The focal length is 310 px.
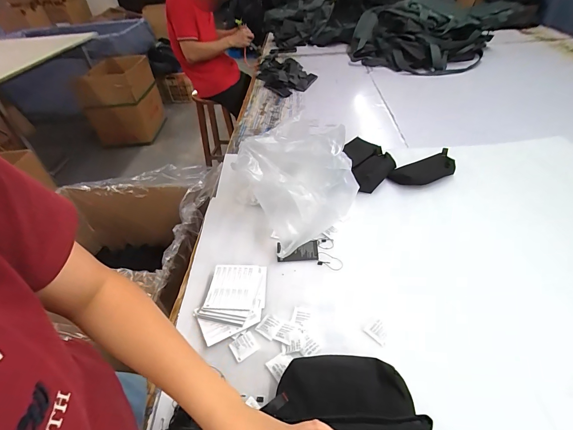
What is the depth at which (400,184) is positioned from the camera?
0.866 meters

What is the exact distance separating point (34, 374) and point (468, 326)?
0.792m

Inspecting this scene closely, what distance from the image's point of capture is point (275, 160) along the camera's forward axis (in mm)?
681

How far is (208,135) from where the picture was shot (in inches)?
90.56

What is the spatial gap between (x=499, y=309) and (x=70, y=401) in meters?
0.793

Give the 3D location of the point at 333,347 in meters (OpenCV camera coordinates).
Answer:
(0.080, 0.227, 0.527)

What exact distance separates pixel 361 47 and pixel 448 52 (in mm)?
543

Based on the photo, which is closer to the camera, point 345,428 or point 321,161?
point 345,428

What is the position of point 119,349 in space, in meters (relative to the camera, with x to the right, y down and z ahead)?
(-0.184, 0.148, 0.338)

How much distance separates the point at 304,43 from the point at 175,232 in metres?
1.964

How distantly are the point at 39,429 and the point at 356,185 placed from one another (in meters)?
0.593

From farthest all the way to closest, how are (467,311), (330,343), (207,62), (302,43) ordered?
1. (302,43)
2. (207,62)
3. (467,311)
4. (330,343)

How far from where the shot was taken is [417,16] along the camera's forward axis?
2001mm

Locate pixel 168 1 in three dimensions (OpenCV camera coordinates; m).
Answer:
(-0.594, -1.079, 1.554)

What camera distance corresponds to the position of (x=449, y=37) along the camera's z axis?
1843mm

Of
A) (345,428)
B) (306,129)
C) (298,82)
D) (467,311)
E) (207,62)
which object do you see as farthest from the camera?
(207,62)

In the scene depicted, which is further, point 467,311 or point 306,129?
point 306,129

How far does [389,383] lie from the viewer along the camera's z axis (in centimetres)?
45.0

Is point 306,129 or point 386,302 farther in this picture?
point 306,129

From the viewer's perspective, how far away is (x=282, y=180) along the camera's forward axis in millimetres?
657

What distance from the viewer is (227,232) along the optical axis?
30.14 inches

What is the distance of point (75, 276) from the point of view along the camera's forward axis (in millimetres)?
304

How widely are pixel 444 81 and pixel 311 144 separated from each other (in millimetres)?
1553
